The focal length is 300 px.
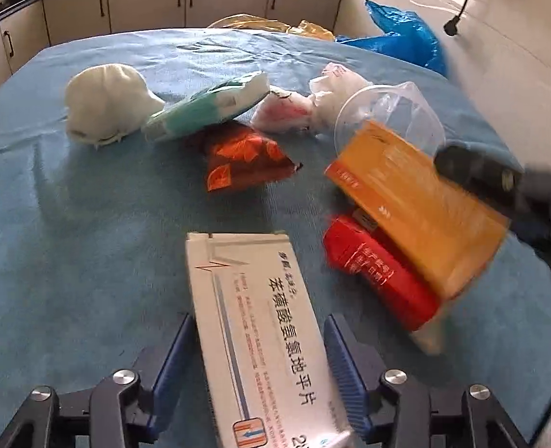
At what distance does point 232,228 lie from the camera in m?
0.16

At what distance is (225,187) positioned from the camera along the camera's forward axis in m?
0.15

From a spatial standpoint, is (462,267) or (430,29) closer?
(462,267)

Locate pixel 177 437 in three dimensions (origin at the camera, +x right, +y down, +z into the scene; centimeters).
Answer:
(-3.9, 8.6, 9.3)

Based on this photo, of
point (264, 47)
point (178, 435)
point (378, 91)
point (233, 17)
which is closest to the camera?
point (178, 435)

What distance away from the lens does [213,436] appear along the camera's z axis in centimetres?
9.7

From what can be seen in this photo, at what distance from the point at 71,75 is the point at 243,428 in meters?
0.37

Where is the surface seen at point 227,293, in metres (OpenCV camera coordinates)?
(-0.019, 0.028, 0.118)

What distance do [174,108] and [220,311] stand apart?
12.0cm

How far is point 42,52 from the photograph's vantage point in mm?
302

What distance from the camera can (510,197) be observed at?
0.09 metres

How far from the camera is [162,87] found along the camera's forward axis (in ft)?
0.80

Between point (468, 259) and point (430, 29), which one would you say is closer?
point (468, 259)

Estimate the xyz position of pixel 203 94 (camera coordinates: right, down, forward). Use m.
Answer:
(-0.038, -0.071, 0.148)

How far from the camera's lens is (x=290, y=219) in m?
0.17

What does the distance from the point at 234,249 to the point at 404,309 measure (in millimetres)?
84

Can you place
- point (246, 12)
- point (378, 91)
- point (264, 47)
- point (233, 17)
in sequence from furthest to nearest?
1. point (246, 12)
2. point (233, 17)
3. point (264, 47)
4. point (378, 91)

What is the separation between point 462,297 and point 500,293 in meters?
0.04

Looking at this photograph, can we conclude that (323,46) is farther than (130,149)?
Yes

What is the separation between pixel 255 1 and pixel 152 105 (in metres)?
1.27

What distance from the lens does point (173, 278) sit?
5.41 inches

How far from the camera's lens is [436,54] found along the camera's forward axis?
1.838ft

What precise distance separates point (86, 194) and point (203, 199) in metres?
0.08
